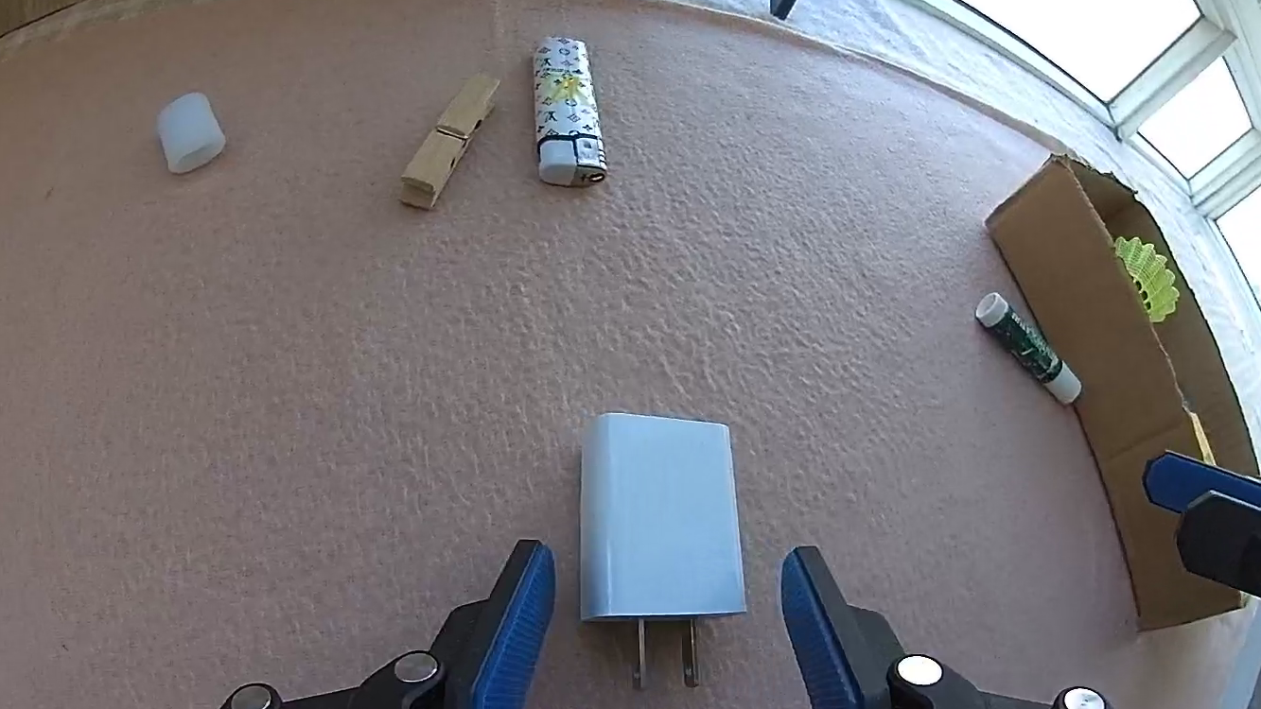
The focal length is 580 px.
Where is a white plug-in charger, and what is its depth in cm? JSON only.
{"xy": [661, 524], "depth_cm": 12.6}
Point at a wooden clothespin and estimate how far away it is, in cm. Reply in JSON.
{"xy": [448, 141], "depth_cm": 16.1}
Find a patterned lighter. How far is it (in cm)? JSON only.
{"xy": [569, 112], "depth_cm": 18.6}
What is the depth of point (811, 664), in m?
0.09
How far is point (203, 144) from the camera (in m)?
0.13
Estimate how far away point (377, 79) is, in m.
0.17
